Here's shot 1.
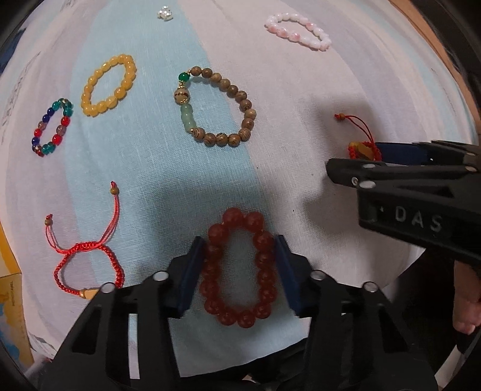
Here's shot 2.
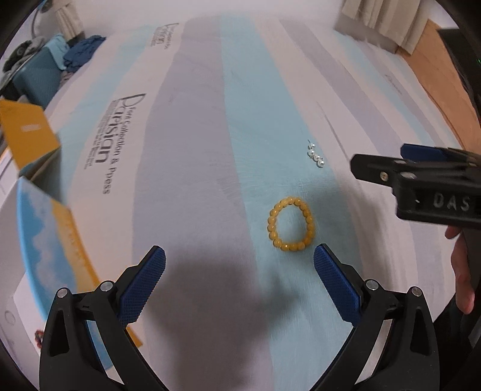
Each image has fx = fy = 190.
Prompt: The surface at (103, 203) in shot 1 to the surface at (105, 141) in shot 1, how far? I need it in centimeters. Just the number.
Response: 3.9

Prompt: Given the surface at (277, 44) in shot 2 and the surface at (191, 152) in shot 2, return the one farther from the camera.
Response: surface at (277, 44) in shot 2

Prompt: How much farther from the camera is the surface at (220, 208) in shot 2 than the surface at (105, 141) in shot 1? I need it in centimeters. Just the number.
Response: 13.4

